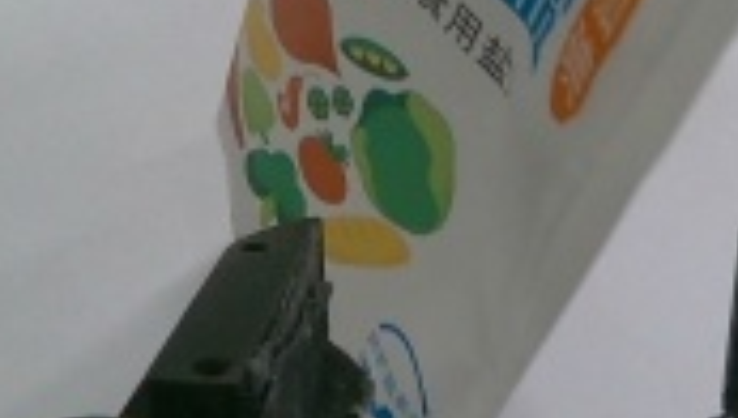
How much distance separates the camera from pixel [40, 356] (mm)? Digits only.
172
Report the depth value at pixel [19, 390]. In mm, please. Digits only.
168
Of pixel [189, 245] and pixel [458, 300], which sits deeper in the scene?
pixel [189, 245]
